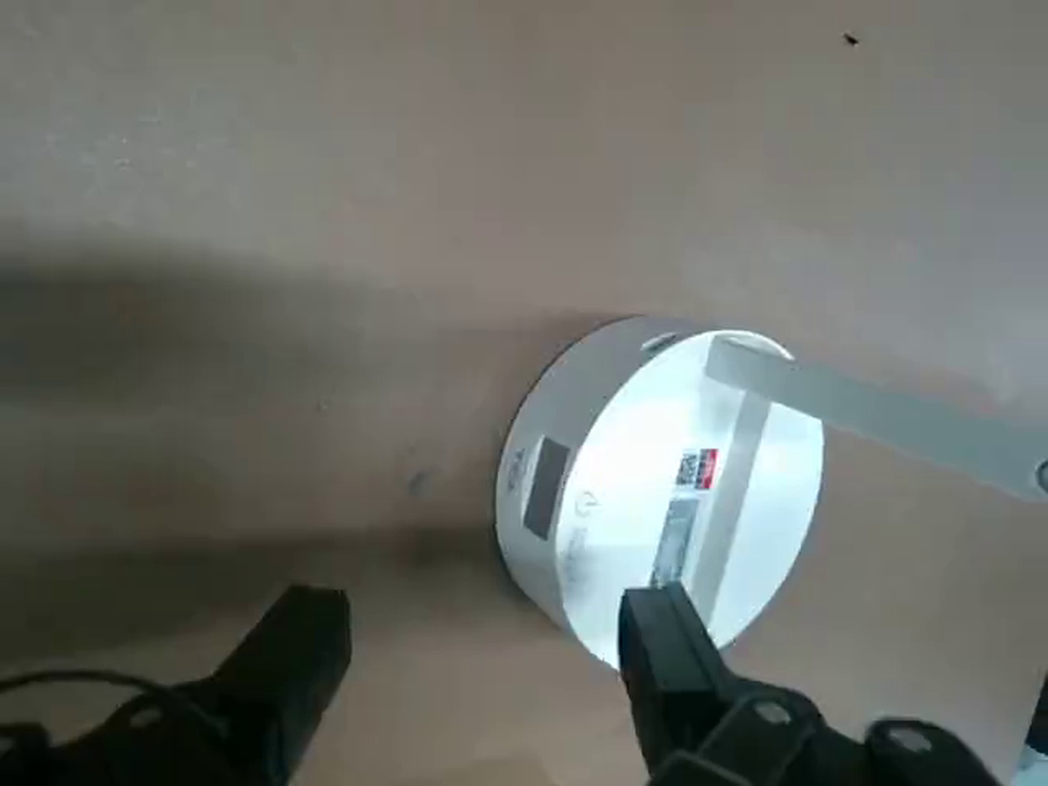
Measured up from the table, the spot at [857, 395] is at 9 cm.
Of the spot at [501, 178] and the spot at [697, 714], the spot at [501, 178] is lower.
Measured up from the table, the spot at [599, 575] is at 4 cm.
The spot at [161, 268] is 0 cm above the table.
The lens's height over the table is 17 cm.
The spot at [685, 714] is 11 cm above the table.
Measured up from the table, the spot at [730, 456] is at 3 cm.
